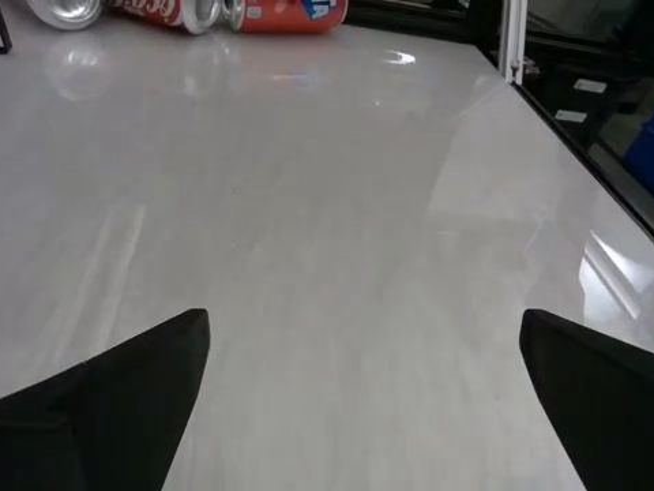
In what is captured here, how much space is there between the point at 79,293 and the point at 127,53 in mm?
264

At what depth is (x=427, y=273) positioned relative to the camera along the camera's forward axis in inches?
9.08

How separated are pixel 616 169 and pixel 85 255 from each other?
8.145ft

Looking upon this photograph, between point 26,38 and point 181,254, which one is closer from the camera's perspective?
point 181,254

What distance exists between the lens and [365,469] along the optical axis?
0.152 m

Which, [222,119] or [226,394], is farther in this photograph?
[222,119]

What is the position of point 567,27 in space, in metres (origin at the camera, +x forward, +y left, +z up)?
(0.601, -0.327, 0.295)

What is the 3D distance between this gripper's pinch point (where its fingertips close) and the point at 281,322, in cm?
8.9

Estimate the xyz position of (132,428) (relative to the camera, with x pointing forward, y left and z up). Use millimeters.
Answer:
(72, 32, -30)

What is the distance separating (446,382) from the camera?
0.603 ft

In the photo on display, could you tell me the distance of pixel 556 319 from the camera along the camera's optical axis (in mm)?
97

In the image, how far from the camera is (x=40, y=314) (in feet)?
0.569

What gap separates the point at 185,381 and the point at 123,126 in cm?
24.3

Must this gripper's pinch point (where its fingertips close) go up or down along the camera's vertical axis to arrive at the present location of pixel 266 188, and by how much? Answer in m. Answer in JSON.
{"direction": "up", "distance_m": 0.054}

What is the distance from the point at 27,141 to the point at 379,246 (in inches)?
8.45

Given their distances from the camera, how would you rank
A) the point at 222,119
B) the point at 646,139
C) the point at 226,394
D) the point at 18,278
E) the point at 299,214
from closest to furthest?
the point at 226,394 < the point at 18,278 < the point at 299,214 < the point at 222,119 < the point at 646,139

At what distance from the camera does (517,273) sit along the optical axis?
0.799 feet

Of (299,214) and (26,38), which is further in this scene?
(26,38)

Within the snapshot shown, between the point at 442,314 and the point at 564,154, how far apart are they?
0.233 metres

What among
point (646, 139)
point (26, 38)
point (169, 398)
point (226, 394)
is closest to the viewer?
point (169, 398)

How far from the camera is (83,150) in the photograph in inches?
10.15

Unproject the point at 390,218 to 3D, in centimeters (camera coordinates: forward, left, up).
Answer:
(26.0, -3.7, 1.6)

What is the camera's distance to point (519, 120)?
1.311ft

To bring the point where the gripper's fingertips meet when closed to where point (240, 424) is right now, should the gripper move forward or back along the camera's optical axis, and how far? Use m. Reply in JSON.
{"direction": "forward", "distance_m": 0.047}

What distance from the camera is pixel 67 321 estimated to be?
174 mm

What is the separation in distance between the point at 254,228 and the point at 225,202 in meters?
0.026

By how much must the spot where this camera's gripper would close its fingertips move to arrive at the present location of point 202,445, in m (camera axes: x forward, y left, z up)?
(0.039, 0.051, -0.048)
